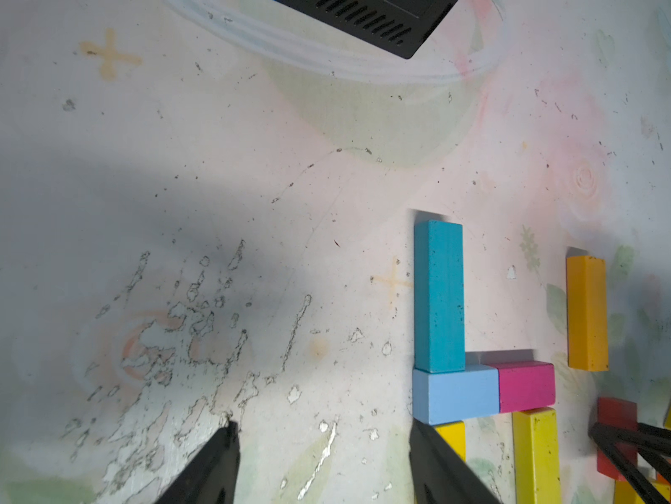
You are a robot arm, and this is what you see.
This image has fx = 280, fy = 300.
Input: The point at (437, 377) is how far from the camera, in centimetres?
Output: Approximately 16.9 cm.
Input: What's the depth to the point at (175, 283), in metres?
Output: Approximately 0.134 m.
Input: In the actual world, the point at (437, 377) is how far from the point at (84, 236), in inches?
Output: Approximately 7.7 in.
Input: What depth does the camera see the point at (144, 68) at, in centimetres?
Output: Approximately 13.9 cm.
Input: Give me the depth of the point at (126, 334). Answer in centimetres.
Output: Approximately 12.4 cm.
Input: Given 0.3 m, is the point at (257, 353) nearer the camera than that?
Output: Yes.
